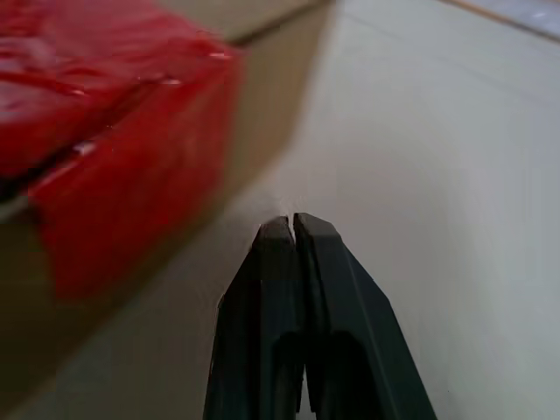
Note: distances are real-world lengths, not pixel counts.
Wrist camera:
distance from the point at column 475, row 259 to the point at column 386, row 331 is roughly ten centimetres
The point at column 246, row 202 and the point at column 387, row 309 differ in depth, and the closer of them is the point at column 387, row 309.
Between the point at column 282, row 274 and the point at column 475, row 259, the one that lies farther from the camera is the point at column 475, row 259.
The point at column 383, row 319 has a depth from the camera of six centimetres.
From the lens, the point at column 239, row 286 is about seven centimetres away.
